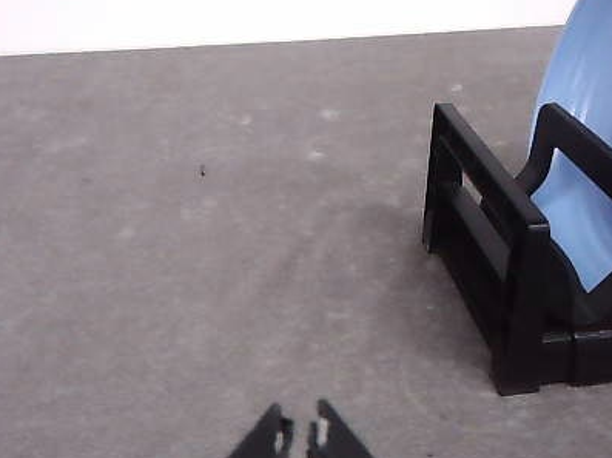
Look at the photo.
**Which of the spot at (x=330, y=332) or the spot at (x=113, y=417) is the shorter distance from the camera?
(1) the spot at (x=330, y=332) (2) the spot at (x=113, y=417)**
2

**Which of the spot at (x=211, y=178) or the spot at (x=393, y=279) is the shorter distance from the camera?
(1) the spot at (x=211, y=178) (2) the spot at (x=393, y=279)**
2

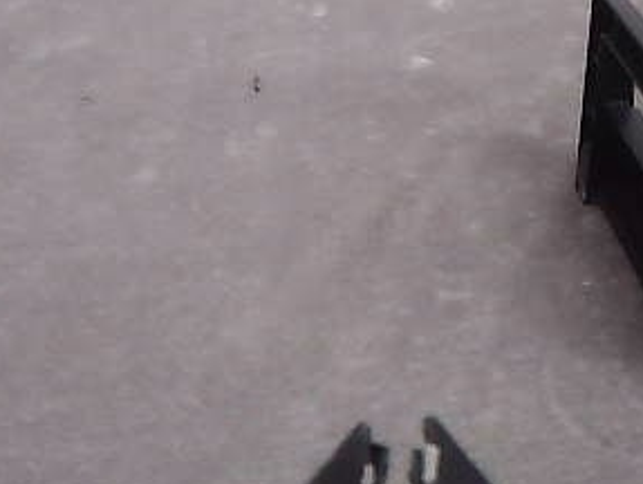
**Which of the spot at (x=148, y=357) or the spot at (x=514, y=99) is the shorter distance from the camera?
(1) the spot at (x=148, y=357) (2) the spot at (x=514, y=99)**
1

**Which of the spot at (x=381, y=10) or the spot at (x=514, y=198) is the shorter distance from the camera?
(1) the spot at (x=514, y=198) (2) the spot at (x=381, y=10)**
1

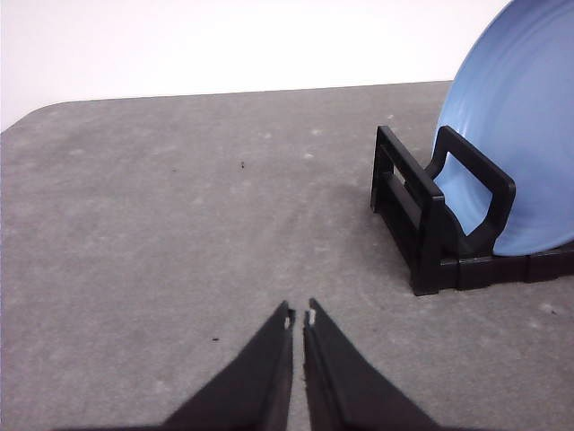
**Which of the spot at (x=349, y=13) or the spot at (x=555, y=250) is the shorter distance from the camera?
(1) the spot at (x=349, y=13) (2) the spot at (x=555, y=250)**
2

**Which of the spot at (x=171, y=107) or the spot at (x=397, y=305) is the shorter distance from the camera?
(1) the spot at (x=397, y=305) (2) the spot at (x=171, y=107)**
1

